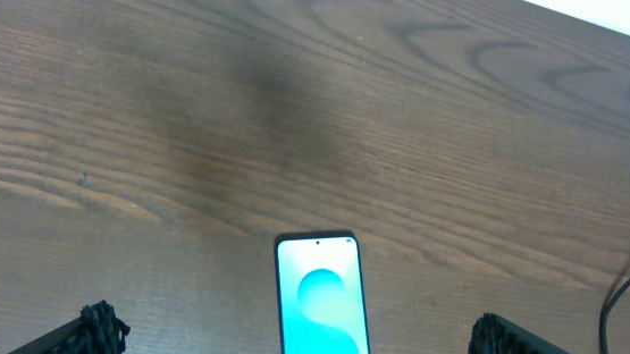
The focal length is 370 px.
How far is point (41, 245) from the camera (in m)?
0.280
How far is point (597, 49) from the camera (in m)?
0.477
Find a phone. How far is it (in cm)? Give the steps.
Pixel: (321, 305)
Edge pixels: (280, 324), (366, 317)
Span in the image = √((366 − 280)² + (324 − 317)²) = 86 px
Physical span ≈ 7.5 cm
Depth = focal length × physical span / span in the image = 370 × 7.5 / 86 = 32.3 cm
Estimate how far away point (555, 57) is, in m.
0.456
